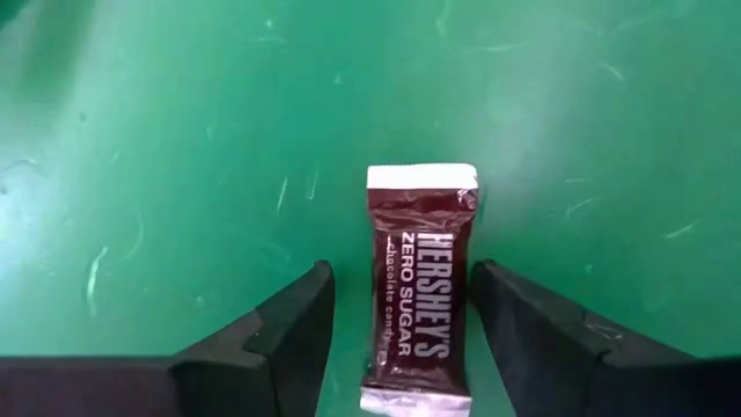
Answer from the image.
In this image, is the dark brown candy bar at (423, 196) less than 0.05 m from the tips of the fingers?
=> Yes.
